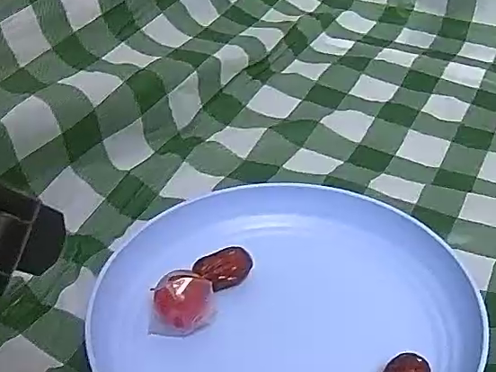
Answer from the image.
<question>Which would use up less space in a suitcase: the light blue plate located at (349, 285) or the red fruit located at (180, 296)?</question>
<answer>the red fruit</answer>
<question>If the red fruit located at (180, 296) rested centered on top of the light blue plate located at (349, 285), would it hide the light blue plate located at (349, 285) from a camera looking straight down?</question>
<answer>no</answer>
